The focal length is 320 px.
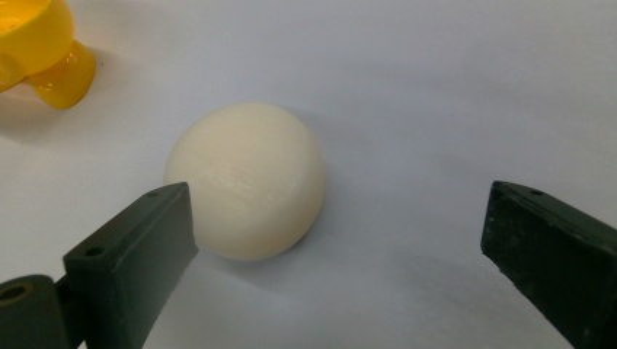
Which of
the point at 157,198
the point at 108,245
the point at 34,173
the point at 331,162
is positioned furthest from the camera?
the point at 34,173

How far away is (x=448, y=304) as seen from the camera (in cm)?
12.9

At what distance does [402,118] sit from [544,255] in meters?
0.106

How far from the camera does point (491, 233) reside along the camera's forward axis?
0.087 meters

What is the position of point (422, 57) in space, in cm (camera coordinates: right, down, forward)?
(6.5, -6.6, 17.9)

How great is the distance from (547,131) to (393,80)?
79 mm

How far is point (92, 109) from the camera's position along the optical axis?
7.67 inches

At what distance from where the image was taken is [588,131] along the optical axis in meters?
0.150

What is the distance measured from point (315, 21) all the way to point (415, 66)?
71 millimetres

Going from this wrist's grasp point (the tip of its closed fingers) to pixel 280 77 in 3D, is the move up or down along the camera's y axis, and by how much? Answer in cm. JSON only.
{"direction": "up", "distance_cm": 6.3}

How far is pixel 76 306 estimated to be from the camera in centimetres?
5.7

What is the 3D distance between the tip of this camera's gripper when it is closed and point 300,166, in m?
0.018

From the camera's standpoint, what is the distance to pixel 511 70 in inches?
6.64

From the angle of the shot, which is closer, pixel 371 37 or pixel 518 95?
pixel 518 95

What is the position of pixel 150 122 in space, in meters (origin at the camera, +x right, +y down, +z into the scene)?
(-0.092, -0.030, 0.185)

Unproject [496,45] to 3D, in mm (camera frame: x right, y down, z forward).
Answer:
(106, -72, 176)

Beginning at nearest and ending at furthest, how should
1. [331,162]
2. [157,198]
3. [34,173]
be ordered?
[157,198] → [331,162] → [34,173]

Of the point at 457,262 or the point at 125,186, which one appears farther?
the point at 125,186

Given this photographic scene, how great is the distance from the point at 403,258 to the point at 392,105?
0.263 ft

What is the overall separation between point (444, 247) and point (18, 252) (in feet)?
0.689

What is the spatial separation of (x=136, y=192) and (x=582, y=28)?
25.9cm

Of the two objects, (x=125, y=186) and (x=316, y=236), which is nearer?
(x=316, y=236)

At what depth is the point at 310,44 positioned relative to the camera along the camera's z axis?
19.4 centimetres

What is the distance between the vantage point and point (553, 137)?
0.496 ft

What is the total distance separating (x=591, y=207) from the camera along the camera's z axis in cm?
13.6

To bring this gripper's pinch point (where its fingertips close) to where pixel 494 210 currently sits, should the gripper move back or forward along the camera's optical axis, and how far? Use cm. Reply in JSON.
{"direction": "back", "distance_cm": 2.6}

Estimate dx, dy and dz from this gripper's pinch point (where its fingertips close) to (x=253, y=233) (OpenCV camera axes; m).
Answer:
(-0.029, 0.015, 0.004)
